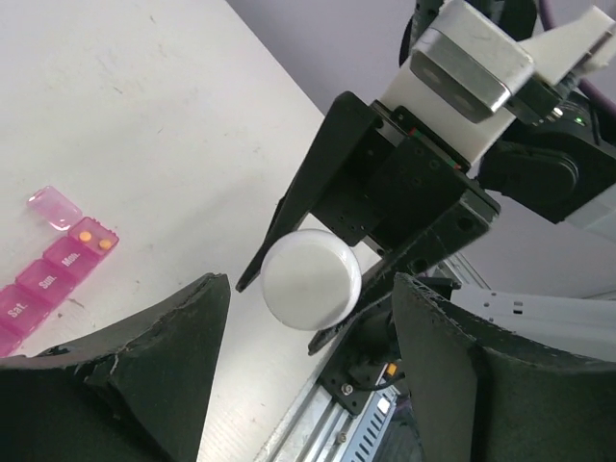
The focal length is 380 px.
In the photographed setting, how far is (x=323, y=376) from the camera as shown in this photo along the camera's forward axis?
1.496 feet

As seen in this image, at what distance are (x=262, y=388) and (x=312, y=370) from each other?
0.072m

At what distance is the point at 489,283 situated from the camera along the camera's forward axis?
73.7 cm

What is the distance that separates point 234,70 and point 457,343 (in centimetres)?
59.5

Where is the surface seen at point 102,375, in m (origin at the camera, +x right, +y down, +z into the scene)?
(-0.034, 0.023, 0.061)

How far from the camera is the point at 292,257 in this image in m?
0.164

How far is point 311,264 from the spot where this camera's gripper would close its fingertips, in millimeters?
15

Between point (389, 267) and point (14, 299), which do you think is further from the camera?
point (14, 299)

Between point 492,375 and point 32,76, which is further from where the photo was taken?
point 32,76

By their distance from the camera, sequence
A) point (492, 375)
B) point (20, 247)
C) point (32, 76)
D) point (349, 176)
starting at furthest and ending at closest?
point (32, 76)
point (20, 247)
point (349, 176)
point (492, 375)

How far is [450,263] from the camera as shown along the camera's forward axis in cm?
71.0

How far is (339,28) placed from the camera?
24.31 inches

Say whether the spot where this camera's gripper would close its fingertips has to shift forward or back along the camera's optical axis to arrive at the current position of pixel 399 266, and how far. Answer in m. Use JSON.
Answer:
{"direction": "forward", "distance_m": 0.054}

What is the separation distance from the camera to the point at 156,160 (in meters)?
0.450

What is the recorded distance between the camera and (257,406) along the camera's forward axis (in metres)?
0.402

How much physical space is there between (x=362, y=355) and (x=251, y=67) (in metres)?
0.472

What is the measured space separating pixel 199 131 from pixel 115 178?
136mm

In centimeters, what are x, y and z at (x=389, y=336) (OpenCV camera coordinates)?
(9.6, 12.1, 44.8)

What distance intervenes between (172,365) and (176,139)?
1.435ft

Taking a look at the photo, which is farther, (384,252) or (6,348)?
(6,348)

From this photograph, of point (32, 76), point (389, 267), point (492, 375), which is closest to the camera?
point (492, 375)

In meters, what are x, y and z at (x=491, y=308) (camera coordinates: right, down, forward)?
(0.188, 0.076, 0.386)

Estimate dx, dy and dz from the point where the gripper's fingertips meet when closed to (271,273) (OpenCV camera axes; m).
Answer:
(-0.016, -0.001, 0.016)

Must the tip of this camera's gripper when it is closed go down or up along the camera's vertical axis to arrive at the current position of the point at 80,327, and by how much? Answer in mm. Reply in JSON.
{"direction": "down", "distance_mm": 67}

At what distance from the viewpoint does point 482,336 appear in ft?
0.276

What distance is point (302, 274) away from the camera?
0.163 metres

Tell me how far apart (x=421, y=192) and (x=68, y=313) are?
325 mm
